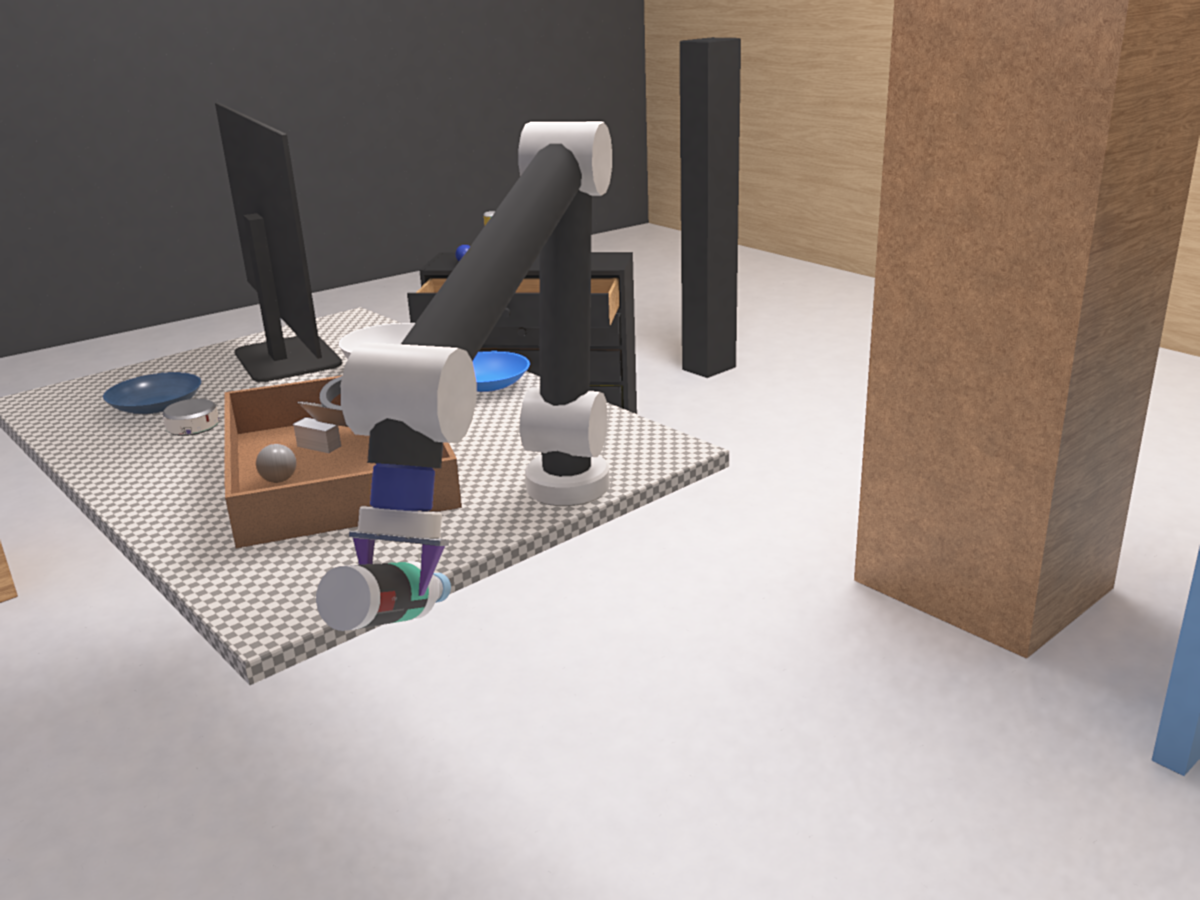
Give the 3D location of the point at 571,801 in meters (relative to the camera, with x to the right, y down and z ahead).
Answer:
(-0.052, 0.642, 1.931)

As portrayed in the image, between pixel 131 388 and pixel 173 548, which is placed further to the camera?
pixel 131 388

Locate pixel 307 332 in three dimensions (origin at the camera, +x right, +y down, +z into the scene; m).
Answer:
(-0.500, -0.201, 1.806)

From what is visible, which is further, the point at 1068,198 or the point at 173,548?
the point at 1068,198

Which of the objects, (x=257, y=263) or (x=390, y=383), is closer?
(x=390, y=383)

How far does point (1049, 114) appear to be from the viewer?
1.874m

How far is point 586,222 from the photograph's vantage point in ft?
4.495

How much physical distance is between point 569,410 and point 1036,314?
107.4 centimetres

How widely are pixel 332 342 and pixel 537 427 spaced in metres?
0.876

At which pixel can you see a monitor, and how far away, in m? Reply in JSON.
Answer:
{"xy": [272, 250], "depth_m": 1.920}

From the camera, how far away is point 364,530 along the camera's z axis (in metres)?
1.001

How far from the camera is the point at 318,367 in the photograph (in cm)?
198.1

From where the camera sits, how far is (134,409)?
177.8 cm

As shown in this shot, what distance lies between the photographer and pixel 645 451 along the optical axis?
1602 millimetres

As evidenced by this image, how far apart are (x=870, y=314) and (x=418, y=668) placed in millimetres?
2864

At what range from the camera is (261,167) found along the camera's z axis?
183.3 cm

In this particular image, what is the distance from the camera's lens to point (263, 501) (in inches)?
53.67

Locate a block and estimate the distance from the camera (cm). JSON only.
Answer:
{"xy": [317, 435], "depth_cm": 163.1}

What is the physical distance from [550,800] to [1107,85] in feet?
5.193
